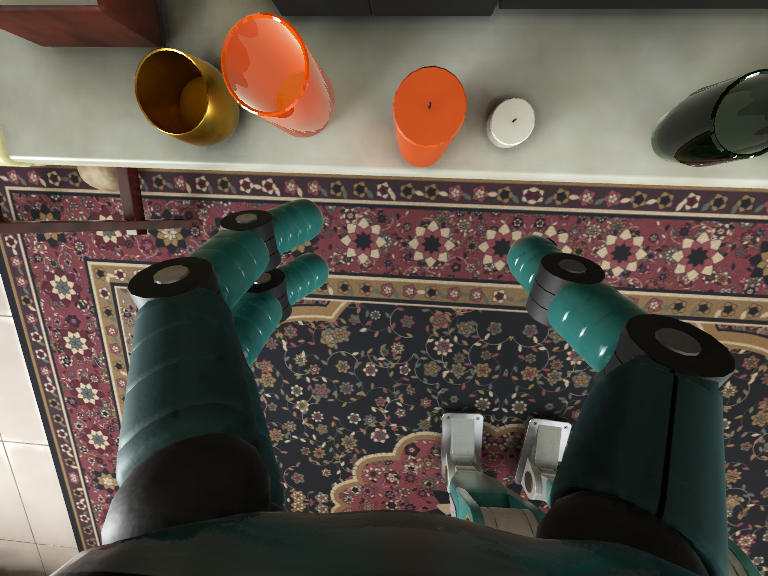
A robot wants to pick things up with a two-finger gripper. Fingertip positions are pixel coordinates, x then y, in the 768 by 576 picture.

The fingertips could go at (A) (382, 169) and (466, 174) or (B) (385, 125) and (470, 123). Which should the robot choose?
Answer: B

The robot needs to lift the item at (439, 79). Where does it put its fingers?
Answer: [[378, 108], [476, 127]]

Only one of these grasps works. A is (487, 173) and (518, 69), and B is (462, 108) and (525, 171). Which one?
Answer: A

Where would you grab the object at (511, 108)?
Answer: [[489, 96], [526, 153]]

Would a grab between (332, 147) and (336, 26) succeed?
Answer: No

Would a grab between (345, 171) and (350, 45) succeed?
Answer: No

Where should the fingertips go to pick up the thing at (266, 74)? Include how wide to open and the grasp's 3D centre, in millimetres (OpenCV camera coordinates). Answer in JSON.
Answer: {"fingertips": [[252, 128], [315, 34]], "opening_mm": 84, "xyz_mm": [-78, -158, 245]}

